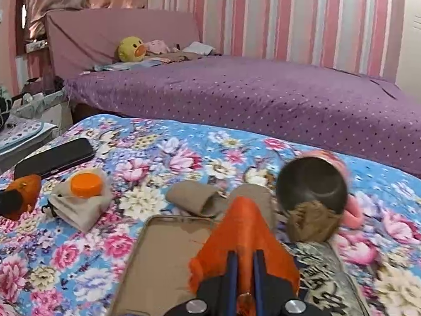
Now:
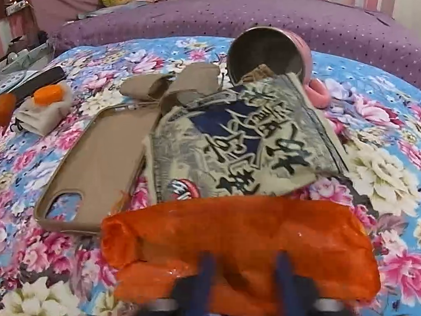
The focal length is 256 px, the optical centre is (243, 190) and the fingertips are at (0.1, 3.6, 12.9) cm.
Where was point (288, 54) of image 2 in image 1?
[333, 183]
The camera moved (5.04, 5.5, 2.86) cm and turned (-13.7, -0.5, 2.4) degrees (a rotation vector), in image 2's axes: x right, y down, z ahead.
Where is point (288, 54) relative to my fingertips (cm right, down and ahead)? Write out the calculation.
In image 1: (333, 183)
Lens distortion: too large to triangulate
Depth by eye ≈ 20.6 cm
Right of the camera ≈ 4.1 cm
Down from the camera ≈ -12.3 cm
Offset = (right, down, depth) - fingertips = (4.1, -12.3, 20.6) - (0.1, 3.6, 12.9) = (4.0, -15.9, 7.7) cm
If I closed now, would that point be between the fingertips? no
